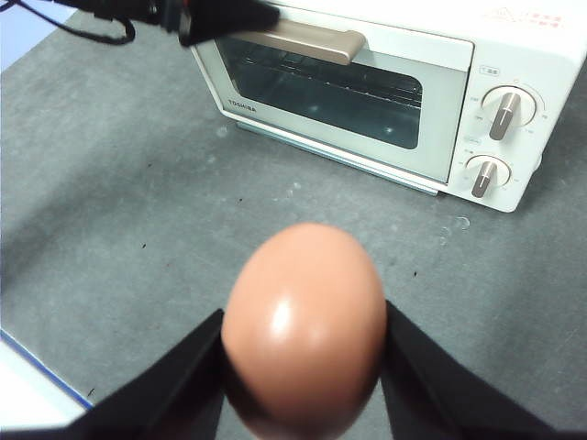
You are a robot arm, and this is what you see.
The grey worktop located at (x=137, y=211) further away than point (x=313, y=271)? yes
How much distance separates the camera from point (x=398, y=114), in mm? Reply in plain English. The depth of point (x=398, y=114) is 371 mm.
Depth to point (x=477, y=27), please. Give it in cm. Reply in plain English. The depth of point (x=477, y=27) is 27.5 cm.
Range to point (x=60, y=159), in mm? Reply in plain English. The depth of point (x=60, y=159) is 578 mm.
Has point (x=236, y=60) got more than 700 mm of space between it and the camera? no
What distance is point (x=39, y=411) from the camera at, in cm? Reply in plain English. The camera sees point (x=39, y=411) at a depth of 39.1 cm.
